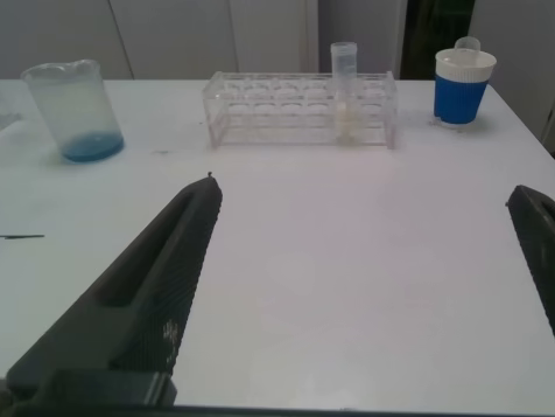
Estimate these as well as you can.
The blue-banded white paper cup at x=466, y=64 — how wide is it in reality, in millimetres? About 68 millimetres across.
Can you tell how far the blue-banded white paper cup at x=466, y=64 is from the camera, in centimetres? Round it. It's about 48 centimetres away.
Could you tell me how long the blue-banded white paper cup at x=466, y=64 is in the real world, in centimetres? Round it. I make the blue-banded white paper cup at x=466, y=64 about 11 centimetres.
